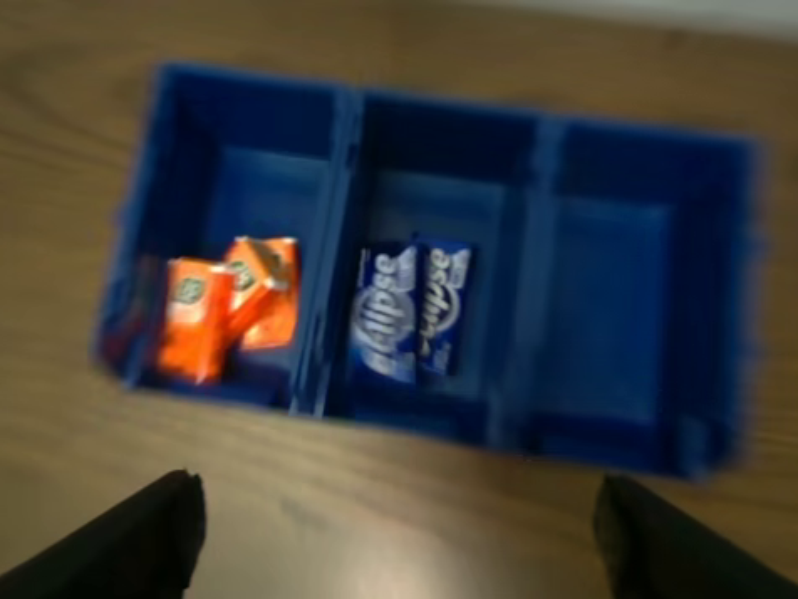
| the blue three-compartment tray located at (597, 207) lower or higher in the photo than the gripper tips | Higher. |
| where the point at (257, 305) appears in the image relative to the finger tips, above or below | Above. |
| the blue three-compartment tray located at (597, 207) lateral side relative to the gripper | Right. |
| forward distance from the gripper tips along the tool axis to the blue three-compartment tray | 10.0 in. |
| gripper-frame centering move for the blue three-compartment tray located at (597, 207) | Right 4.4 in, down 1.3 in. |
